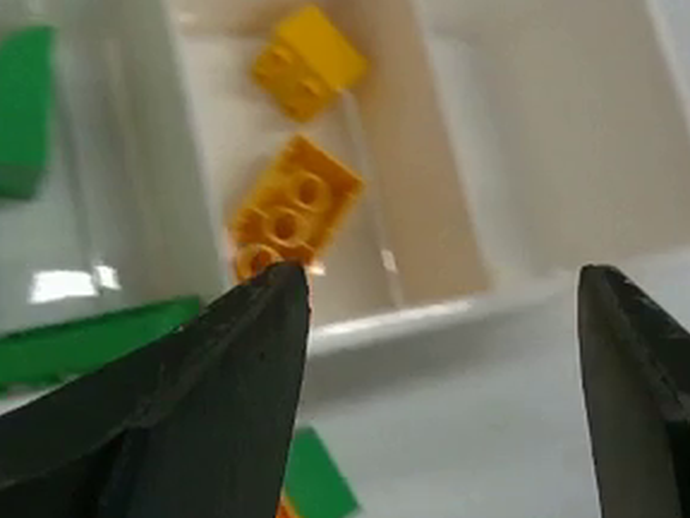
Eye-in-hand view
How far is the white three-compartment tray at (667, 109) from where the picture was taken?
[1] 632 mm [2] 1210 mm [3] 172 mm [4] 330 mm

[4] 330 mm

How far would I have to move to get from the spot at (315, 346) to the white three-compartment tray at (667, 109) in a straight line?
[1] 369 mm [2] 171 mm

[2] 171 mm

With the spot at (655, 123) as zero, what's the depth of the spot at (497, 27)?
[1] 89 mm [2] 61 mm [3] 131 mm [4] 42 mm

[2] 61 mm

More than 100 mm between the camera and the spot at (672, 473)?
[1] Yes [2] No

[2] No

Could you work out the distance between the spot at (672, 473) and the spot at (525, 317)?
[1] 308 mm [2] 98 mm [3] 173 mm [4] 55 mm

[1] 308 mm

